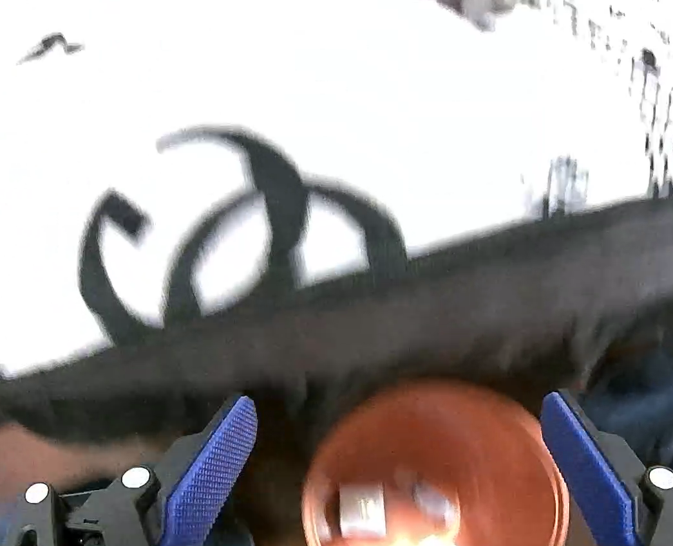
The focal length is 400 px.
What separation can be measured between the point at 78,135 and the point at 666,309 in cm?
52.6

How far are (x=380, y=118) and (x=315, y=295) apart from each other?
73mm

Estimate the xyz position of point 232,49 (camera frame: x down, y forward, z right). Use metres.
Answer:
(-0.097, 0.151, -0.049)

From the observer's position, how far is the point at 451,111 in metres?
0.156

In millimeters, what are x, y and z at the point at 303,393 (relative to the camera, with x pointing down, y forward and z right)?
(88, 282, -26)

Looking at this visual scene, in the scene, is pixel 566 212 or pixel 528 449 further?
pixel 528 449

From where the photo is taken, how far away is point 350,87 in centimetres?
15.0

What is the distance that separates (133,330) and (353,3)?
0.596 feet

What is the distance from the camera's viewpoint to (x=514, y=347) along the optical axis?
0.319 metres

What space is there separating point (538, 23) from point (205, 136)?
205 millimetres

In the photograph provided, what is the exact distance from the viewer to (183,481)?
0.241 feet

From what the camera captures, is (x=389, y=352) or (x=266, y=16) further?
(x=389, y=352)

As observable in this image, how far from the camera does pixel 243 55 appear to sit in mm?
149

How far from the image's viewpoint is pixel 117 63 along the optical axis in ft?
0.494

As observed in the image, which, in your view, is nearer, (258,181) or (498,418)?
(258,181)

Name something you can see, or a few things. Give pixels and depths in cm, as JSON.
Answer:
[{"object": "crumpled wrapper", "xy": [436, 503], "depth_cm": 48.9}, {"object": "white square scrap", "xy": [363, 514], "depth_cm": 44.8}, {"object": "white patterned bed cover", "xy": [334, 87], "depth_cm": 14.9}]

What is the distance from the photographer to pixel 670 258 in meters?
0.228

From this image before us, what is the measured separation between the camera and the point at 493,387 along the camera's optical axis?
0.387 metres
